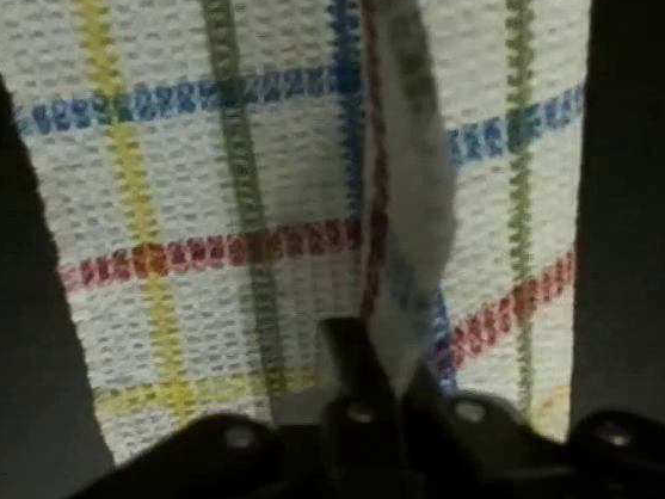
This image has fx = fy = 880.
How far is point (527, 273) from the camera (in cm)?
23.5
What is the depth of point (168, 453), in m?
0.116
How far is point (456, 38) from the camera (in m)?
0.205
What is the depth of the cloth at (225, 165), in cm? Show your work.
Physical size ≈ 13.9 cm
Edges: (34, 165), (578, 165)
Apparent size = 578 − 34 = 544 px
Distance = focal length × physical size ÷ apparent size = 880 × 13.9 ÷ 544 = 22.5 cm
